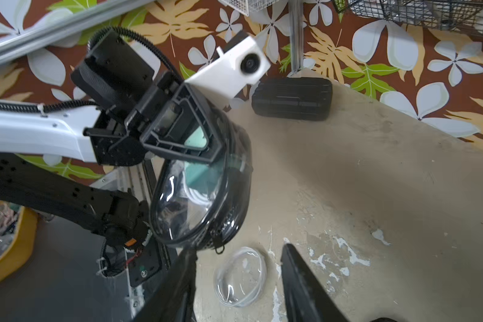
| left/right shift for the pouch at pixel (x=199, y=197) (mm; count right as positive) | -28 |
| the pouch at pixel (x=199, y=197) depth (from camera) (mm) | 146 |
